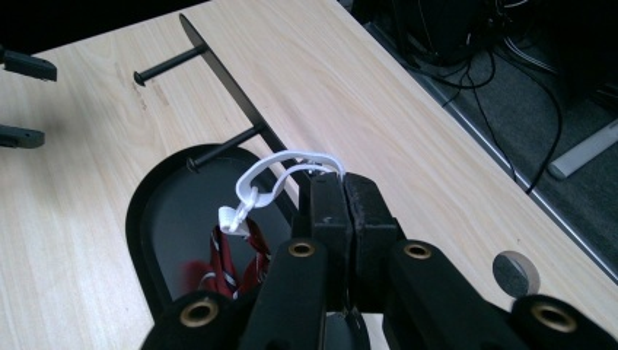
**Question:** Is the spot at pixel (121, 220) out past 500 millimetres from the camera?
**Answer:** nope

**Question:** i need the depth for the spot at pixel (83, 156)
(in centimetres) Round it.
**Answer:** around 36 centimetres

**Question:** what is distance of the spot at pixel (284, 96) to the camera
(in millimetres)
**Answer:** around 419 millimetres

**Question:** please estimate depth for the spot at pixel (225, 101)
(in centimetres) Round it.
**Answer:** around 41 centimetres

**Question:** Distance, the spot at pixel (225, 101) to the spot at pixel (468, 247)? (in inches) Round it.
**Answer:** around 13 inches

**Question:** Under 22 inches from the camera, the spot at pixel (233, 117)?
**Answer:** yep

